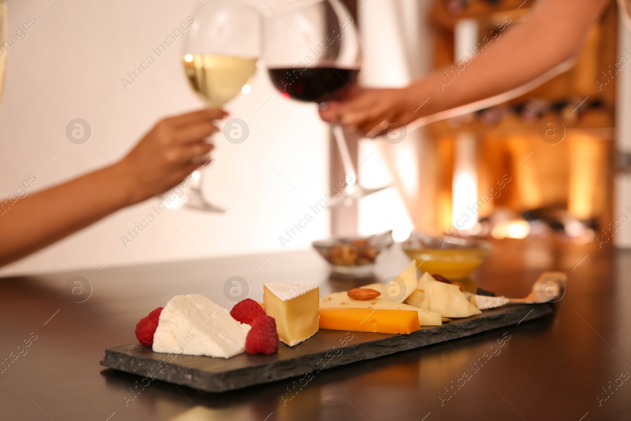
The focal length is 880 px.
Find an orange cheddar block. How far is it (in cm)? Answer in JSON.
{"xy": [368, 319], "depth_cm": 64.3}
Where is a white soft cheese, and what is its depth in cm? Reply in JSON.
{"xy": [198, 328], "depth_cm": 58.6}
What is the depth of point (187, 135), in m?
1.01
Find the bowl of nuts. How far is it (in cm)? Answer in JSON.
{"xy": [353, 253], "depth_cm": 98.1}
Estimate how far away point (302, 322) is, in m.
0.62
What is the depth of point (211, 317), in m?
0.61
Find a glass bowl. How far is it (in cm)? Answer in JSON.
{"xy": [446, 254], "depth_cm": 90.0}
